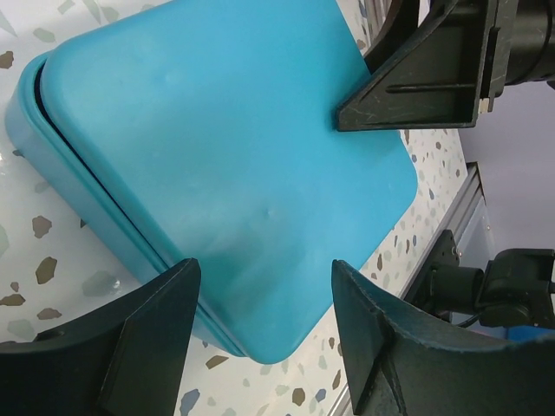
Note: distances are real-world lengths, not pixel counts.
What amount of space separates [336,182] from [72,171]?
139 mm

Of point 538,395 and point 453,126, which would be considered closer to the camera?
point 538,395

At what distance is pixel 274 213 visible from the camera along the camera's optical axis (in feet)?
0.593

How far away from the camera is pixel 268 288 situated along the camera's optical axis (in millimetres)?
173

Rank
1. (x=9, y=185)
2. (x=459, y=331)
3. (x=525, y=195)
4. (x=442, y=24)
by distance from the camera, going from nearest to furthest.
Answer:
(x=459, y=331)
(x=9, y=185)
(x=442, y=24)
(x=525, y=195)

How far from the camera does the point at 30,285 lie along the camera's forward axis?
0.169 m

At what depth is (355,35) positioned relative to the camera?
378mm

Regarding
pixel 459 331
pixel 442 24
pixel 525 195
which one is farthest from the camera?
pixel 525 195

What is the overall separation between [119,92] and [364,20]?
0.353m

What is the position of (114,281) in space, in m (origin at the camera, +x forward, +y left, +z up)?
(0.197, 0.098, -0.041)

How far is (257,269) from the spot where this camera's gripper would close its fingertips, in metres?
0.025

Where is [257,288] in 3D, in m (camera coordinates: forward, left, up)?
(0.170, 0.013, -0.039)

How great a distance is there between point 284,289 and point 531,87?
1.924 feet

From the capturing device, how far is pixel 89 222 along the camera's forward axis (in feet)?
0.583

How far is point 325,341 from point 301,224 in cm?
18.4

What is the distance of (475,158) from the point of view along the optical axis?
0.646 metres

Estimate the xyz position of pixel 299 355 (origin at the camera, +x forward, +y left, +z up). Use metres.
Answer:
(0.303, -0.015, -0.130)

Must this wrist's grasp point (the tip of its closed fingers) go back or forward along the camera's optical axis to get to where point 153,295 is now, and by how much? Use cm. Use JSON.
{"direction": "back", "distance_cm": 4.9}

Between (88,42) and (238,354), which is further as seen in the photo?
(238,354)

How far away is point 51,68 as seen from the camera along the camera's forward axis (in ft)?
0.398

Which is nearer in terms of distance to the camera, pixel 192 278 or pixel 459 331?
pixel 459 331

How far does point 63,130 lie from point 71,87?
0.016 m

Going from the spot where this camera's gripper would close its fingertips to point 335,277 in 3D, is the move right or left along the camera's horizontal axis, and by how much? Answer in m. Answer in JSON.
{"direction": "right", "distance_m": 0.030}

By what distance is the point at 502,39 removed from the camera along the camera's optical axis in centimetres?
18.9

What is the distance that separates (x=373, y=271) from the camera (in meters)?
0.392

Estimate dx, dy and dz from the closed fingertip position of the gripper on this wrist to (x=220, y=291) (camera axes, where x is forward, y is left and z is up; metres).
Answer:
(0.012, 0.022, -0.014)

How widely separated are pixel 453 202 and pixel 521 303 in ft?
0.789
